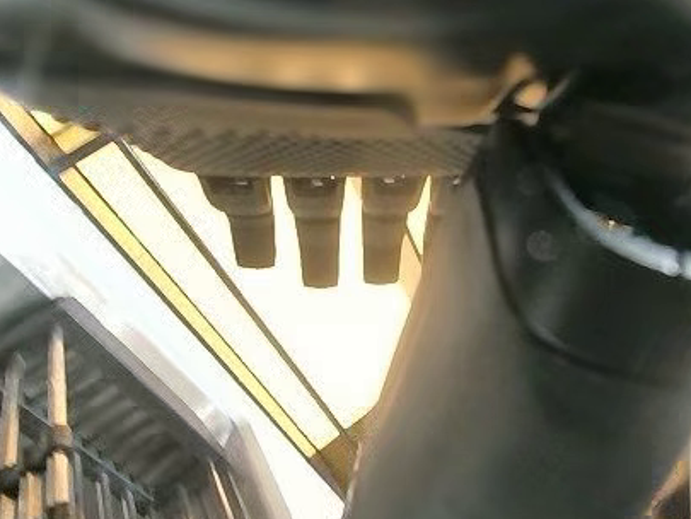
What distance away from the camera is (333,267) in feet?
0.481

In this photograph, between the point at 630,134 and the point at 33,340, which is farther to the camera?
the point at 33,340

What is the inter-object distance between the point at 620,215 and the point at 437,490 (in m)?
0.040

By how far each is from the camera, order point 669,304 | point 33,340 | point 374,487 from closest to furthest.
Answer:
point 669,304
point 374,487
point 33,340

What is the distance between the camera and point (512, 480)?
2.33 inches

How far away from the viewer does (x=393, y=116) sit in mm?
63

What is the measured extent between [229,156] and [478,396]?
0.167ft

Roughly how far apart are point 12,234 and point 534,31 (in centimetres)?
43.7

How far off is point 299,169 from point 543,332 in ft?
0.162

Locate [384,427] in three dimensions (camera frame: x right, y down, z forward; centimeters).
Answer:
(0.6, 2.4, 7.3)

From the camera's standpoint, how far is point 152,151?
8.0 cm

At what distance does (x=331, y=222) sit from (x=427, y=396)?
0.077m

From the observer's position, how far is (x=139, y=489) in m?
0.449

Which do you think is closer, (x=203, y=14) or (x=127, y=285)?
(x=203, y=14)

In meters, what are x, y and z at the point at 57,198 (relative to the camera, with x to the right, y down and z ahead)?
(-0.236, -0.047, 0.452)

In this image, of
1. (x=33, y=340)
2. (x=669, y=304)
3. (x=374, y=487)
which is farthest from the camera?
(x=33, y=340)

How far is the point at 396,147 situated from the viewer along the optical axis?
7.6 centimetres

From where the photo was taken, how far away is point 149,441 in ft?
1.521

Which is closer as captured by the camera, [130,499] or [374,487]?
[374,487]

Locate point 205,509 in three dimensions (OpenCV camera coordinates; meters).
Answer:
(-0.127, 0.228, 0.458)

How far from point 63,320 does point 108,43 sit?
418mm

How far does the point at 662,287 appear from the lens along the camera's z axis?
47mm

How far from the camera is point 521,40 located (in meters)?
0.051
